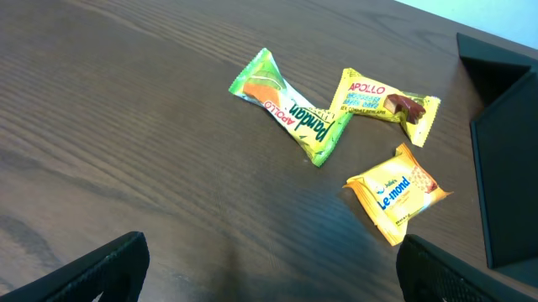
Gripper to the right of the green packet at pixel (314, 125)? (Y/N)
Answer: N
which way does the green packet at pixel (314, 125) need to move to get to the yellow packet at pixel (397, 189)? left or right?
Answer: right
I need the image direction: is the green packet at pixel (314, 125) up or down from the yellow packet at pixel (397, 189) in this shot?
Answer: up
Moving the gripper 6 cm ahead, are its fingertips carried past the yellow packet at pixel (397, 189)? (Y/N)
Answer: N
